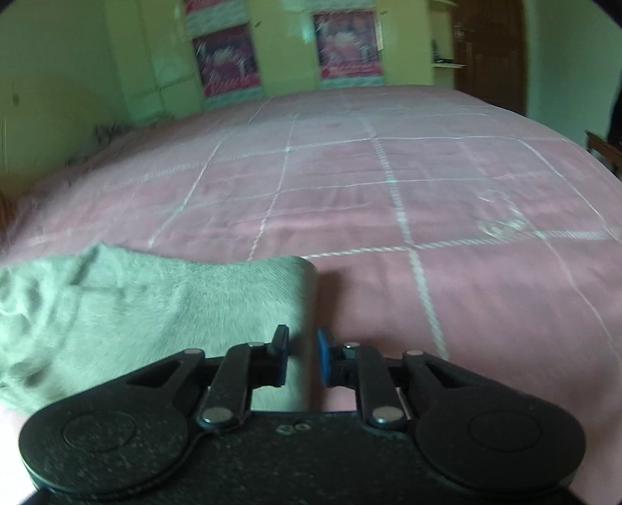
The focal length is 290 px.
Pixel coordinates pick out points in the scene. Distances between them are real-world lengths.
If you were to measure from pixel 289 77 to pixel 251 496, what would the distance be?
192.6cm

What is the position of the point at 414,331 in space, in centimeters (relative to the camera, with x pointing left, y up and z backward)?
(-7.7, -4.6, -18.8)

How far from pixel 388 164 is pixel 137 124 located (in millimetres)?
1960

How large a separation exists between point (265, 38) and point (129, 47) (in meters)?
0.951

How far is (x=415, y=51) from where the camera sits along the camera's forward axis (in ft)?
4.495

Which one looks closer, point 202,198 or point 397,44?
point 202,198

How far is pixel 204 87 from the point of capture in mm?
1538

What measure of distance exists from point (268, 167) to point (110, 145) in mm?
1088

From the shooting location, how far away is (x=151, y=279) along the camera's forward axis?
0.269m

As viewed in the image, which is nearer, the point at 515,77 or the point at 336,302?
the point at 336,302

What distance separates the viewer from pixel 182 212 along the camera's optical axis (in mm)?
394

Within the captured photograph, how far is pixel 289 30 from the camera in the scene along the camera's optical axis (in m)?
1.315

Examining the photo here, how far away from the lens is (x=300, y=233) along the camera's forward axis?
11.93 inches

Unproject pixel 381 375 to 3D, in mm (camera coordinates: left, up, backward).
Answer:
(-22, -31, -76)

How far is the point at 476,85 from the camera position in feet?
5.923

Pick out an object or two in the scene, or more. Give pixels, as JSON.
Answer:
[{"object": "pants", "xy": [163, 303]}]

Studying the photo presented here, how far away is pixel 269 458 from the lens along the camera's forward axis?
1.77 inches

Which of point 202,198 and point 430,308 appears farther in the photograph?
point 202,198
